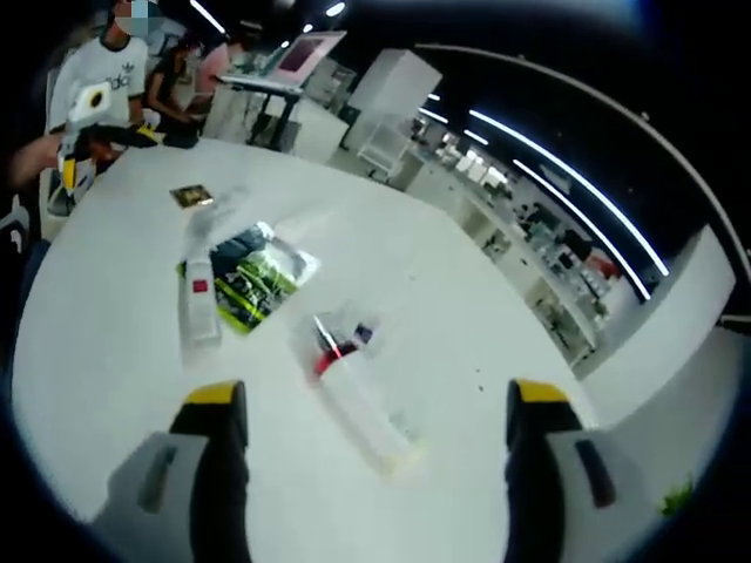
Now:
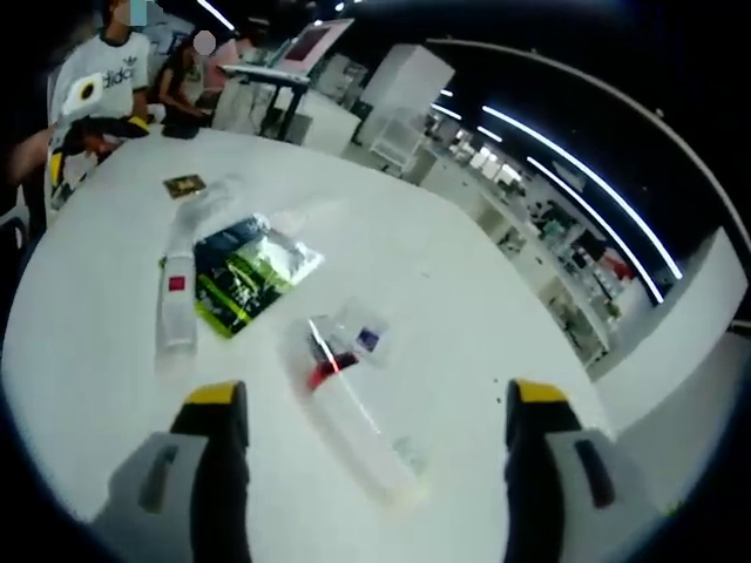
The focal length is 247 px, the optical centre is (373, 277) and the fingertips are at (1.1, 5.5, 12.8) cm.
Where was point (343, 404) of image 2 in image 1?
[347, 385]
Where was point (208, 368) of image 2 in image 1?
[229, 361]
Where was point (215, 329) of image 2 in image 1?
[233, 326]
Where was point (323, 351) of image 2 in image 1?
[328, 342]
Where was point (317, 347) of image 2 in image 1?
[323, 339]
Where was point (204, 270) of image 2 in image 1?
[220, 275]
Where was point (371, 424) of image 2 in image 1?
[371, 403]
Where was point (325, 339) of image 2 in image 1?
[329, 331]
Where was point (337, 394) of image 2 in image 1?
[342, 377]
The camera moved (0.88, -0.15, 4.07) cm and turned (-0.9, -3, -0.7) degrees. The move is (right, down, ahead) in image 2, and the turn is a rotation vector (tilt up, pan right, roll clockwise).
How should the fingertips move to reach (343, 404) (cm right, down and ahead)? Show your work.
Match in image 1: (347, 385)
Lens distortion: too large to triangulate
Depth ≈ 16.3 cm
Right of the camera ≈ -2.3 cm
Down from the camera ≈ 9.3 cm
From the fingertips = (right, down, depth) - fingertips = (-2.3, 9.3, 16.3) - (1.1, 5.5, 12.8) = (-3.4, 3.8, 3.5) cm
Between the fingers? no
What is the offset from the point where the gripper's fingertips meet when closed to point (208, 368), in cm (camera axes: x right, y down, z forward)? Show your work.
Match in image 1: (229, 361)
Lens distortion: too large to triangulate
Depth ≈ 14.9 cm
Right of the camera ≈ -12.8 cm
Down from the camera ≈ 7.0 cm
From the fingertips = (right, down, depth) - fingertips = (-12.8, 7.0, 14.9) - (1.1, 5.5, 12.8) = (-13.9, 1.5, 2.1) cm
Between the fingers? no
